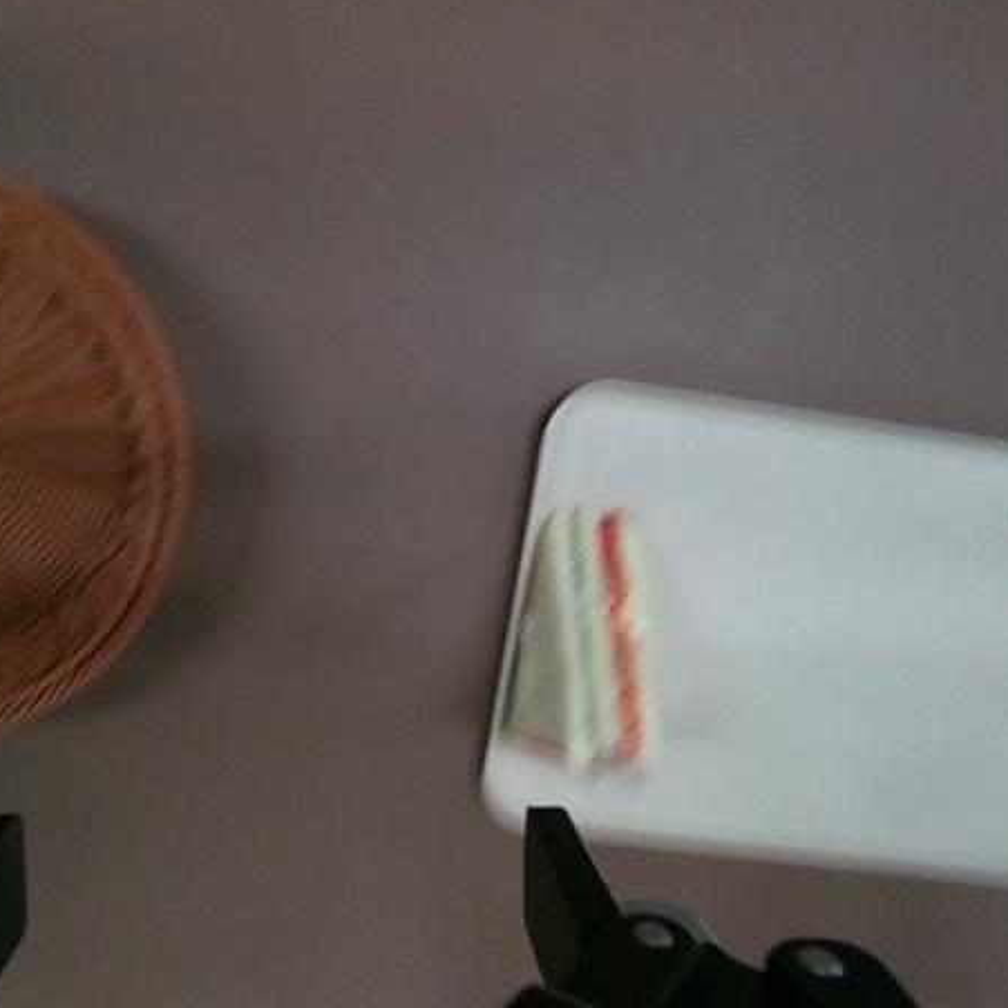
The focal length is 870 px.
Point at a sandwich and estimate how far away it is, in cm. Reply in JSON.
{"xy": [586, 640], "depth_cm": 47.8}
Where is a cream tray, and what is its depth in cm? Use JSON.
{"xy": [888, 609], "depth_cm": 51.6}
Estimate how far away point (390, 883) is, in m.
0.52
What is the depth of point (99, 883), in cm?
51.2
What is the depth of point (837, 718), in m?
0.52
